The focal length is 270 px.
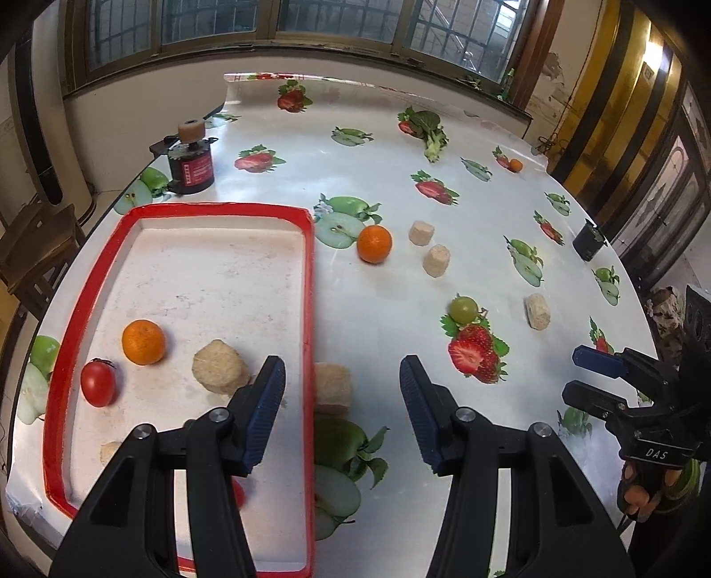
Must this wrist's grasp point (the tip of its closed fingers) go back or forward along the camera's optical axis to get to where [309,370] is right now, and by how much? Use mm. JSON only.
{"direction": "forward", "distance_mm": 40}

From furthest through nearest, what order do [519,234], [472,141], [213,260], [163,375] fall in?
[472,141], [519,234], [213,260], [163,375]

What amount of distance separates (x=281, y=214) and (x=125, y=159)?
1837 millimetres

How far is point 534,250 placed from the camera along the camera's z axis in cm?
35.3

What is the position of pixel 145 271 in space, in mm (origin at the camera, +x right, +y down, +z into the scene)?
(-191, -19, 216)

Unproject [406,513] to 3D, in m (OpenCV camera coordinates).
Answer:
(0.046, 0.156, 0.142)

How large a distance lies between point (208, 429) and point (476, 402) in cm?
21.1

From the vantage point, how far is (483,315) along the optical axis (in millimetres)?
256

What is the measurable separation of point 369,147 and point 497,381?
0.414 m

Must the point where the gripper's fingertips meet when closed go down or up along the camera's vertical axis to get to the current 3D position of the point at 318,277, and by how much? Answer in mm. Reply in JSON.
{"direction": "up", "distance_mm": 48}

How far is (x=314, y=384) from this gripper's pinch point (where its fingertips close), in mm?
48

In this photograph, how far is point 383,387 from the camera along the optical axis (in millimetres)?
199

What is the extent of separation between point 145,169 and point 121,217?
0.085 meters

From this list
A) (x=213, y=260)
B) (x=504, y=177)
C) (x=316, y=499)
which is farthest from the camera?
(x=504, y=177)

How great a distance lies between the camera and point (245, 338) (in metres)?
0.201

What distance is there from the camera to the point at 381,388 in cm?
19.8

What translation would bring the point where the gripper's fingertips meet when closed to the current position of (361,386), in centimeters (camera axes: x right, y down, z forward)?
(1.5, 3.6, 6.7)

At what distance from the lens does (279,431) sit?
16.6cm

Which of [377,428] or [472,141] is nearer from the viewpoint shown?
[377,428]

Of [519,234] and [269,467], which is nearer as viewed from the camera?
[269,467]

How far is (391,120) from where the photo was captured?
520mm

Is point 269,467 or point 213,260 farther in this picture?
point 213,260

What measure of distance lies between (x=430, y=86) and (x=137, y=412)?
4.835 ft

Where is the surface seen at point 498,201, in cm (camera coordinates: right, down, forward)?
(28.2, -16.2, 41.6)

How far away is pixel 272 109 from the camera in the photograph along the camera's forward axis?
0.476 m

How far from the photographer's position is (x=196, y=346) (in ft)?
0.617

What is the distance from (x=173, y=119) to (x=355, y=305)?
5.194ft
